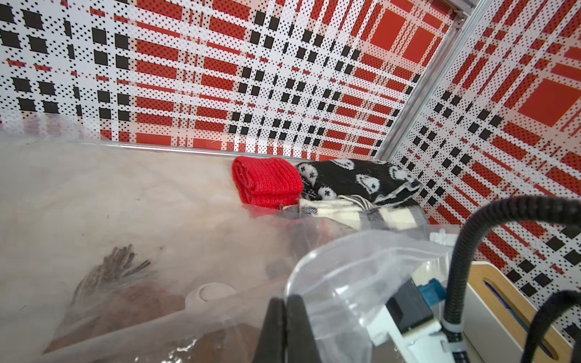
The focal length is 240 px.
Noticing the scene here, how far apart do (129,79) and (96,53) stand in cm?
5.8

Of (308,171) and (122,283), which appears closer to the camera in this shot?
(122,283)

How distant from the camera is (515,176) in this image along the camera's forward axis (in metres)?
0.55

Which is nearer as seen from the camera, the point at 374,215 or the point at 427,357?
the point at 427,357

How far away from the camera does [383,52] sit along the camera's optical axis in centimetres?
60.8

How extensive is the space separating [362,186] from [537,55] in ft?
1.48

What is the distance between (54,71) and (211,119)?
0.28m

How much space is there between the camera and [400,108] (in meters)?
0.75

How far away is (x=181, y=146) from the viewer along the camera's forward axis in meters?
0.56

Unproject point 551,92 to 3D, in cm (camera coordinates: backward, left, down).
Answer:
(-50.1, -53.1, -17.1)

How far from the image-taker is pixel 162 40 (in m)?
0.42

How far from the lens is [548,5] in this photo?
50.3 centimetres

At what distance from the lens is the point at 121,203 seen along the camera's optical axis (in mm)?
361

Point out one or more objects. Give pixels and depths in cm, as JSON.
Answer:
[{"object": "fringe", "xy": [115, 265], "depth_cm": 29.1}]

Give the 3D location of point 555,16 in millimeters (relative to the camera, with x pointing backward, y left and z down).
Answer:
(-496, -537, -315)

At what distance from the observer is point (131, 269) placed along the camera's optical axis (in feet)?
0.97

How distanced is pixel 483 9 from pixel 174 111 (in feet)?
2.53
